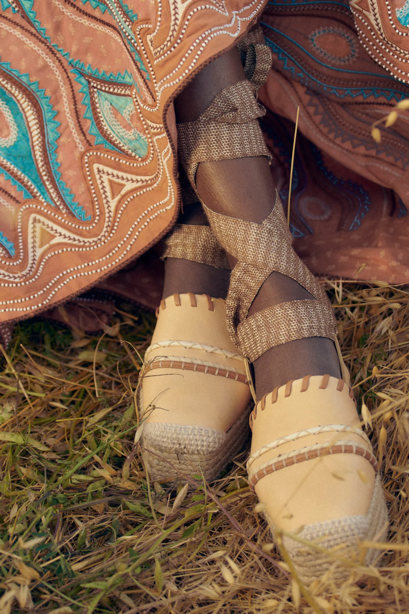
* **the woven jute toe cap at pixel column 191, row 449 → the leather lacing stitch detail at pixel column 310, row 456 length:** 4.2 inches
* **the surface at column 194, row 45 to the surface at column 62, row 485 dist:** 14.4 inches
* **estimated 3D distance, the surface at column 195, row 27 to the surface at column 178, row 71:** 1.3 inches
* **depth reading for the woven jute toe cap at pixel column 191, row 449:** 21.8 inches
